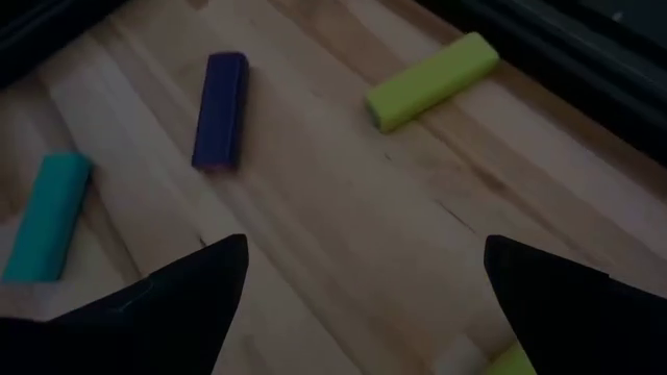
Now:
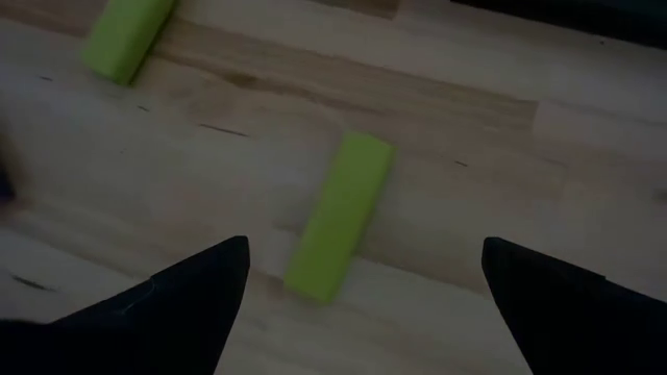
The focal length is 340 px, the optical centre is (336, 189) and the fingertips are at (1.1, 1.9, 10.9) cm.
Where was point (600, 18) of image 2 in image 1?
out of view
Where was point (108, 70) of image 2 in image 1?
[385, 116]
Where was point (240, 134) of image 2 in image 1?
[466, 226]
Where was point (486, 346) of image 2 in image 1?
out of view
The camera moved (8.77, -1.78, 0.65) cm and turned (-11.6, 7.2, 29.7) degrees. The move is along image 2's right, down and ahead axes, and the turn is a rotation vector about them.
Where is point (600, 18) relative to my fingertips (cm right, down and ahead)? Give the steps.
In image 1: out of view, so can't triangulate
Estimated depth ≈ 15.0 cm
Right of the camera ≈ 11.8 cm
Down from the camera ≈ -7.6 cm
From the fingertips = (right, down, depth) - fingertips = (11.8, -7.6, 15.0) - (1.1, 1.9, 10.9) = (10.7, -9.5, 4.1) cm
Would the fingertips close on that exact spot? no
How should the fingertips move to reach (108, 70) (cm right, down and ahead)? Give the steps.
In image 1: (385, 116)
Lens distortion: small
Without the rotation = (385, 116) rotated by (11.6, -7.2, -29.7) degrees = (282, 38)
Parallax in x = 282 - 108 = 174 px
Pixels from centre = 282 - 336 = -54 px
Depth = (focal length * move right - pixels from centre * move ahead) / parallax = (340 * 8.77 - (-54) * 0.65) / 174 = (2981.8 - (-35.1)) / 174 = 3016.9 / 174 = 17.3 cm
Right of the camera ≈ -11.7 cm
Down from the camera ≈ -6.2 cm
From the fingertips = (right, down, depth) - fingertips = (-11.7, -6.2, 17.3) - (1.1, 1.9, 10.9) = (-12.8, -8.1, 6.4) cm
Would the fingertips close on that exact spot? no
